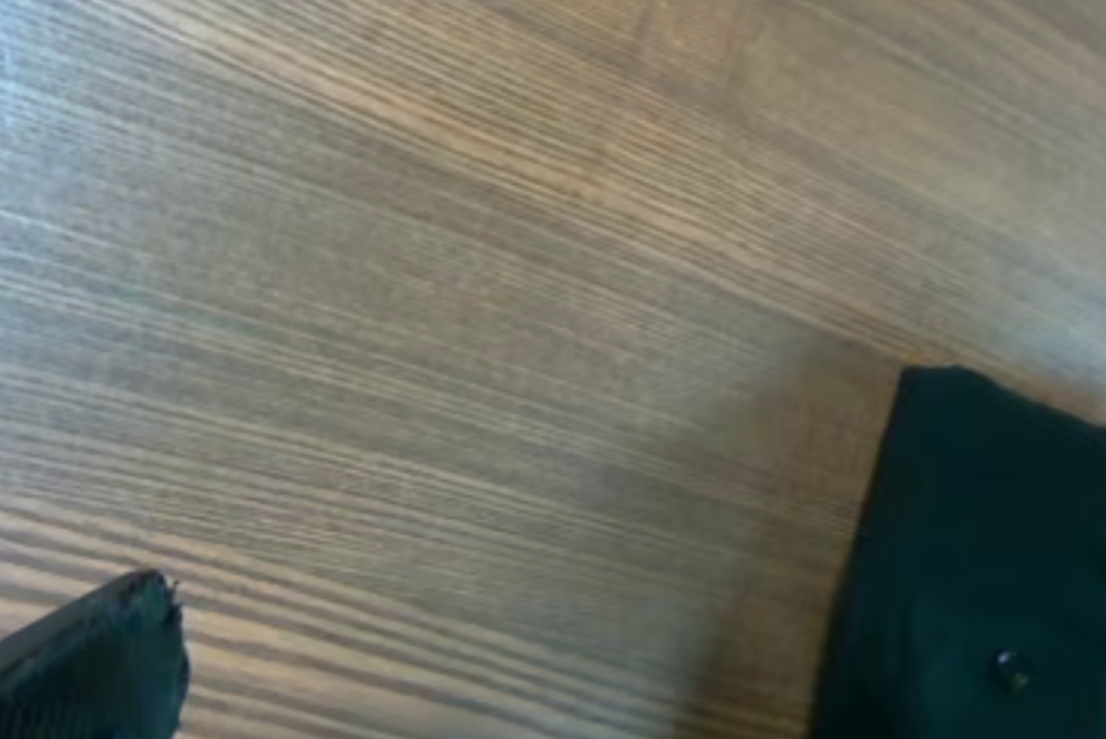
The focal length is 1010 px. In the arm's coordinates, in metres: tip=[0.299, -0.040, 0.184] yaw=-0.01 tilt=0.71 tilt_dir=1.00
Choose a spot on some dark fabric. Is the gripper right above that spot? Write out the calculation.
Dark fabric: pixel (931, 734)
Where the gripper would land: (365, 471)
Error right in the picture ~ 0.161 m
Error up in the picture ~ -0.077 m
Picture right, in the arm's axes = (cos(yaw), sin(yaw)) = (cos(-0.01), sin(-0.01)) = (1.000, -0.010)
Picture up, in the arm's axes = (-sin(yaw), cos(yaw)) = (0.010, 1.000)
Move = error right * picture right + error up * picture up = 0.161 * (1.000, -0.010) + (-0.077) * (0.010, 1.000) = (0.160, -0.079) m
New position = tip + move = (0.299, -0.040) + (0.160, -0.079) = (0.459, -0.119) m
Distance to move = sqrt(0.160**2 + (-0.079)**2) = 0.178 m
Lined up (within 0.02 m)? 0.178 >= 0.02, so no
